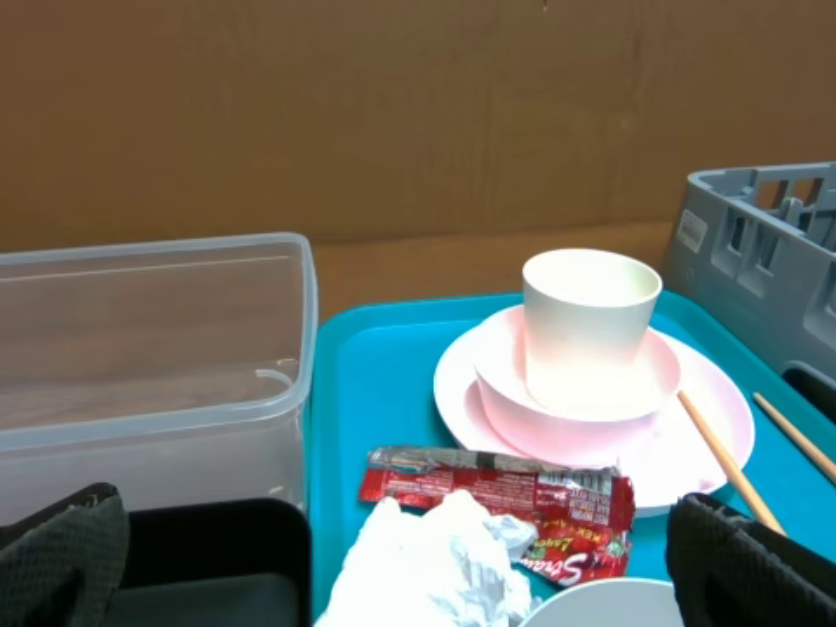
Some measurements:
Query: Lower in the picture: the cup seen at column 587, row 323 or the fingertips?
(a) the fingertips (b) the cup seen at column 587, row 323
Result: (a) the fingertips
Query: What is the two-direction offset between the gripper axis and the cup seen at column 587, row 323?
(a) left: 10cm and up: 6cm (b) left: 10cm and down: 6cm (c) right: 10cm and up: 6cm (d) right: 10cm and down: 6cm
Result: (d) right: 10cm and down: 6cm
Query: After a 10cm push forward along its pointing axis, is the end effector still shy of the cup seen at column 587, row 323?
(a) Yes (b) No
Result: (a) Yes
